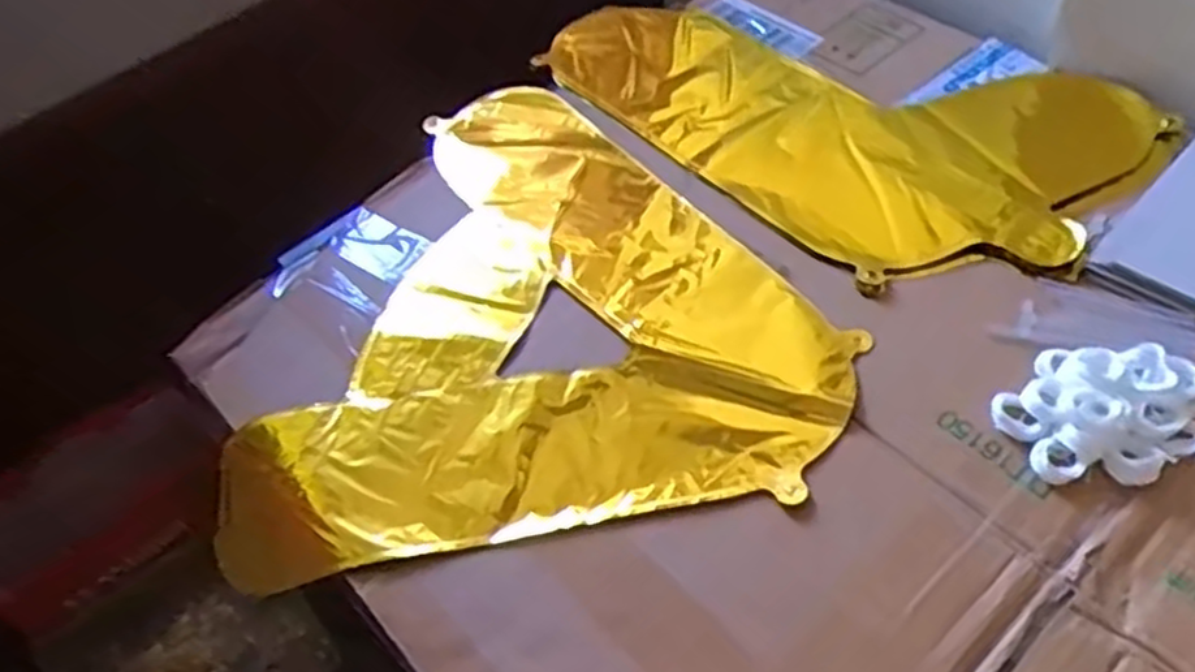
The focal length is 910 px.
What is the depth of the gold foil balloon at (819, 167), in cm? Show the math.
Endpoints: (534, 58), (1173, 160)
Physical span ≈ 44.9 cm
Span in pixels = √((1173 - 534)² + (160 - 58)²) = 647 px
Depth = focal length × physical span / span in pixels = 910 × 44.9 / 647 = 63.2 cm
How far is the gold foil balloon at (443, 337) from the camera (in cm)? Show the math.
Endpoints: (234, 432), (842, 432)
Physical span ≈ 36.5 cm
Span in pixels = 842 - 234 = 608 px
Depth = focal length × physical span / span in pixels = 910 × 36.5 / 608 = 54.6 cm
